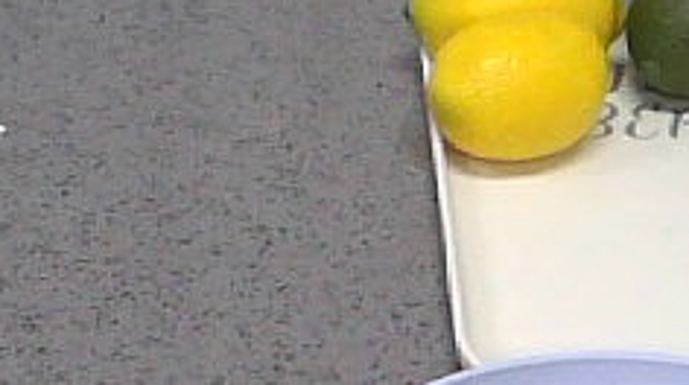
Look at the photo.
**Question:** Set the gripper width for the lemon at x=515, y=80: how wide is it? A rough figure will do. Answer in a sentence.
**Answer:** That'd be about 3 inches.

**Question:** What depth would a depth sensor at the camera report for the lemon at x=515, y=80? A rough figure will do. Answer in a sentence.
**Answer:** It's about 21 inches away.

